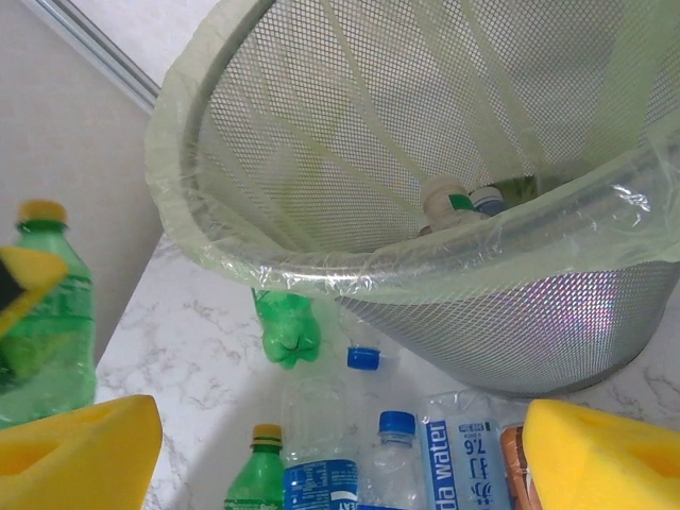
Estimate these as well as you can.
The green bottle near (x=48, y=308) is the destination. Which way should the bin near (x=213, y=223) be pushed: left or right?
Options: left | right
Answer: left
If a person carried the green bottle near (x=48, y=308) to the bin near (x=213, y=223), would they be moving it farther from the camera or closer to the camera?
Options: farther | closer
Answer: closer
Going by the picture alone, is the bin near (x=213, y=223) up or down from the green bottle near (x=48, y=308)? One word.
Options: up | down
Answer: up
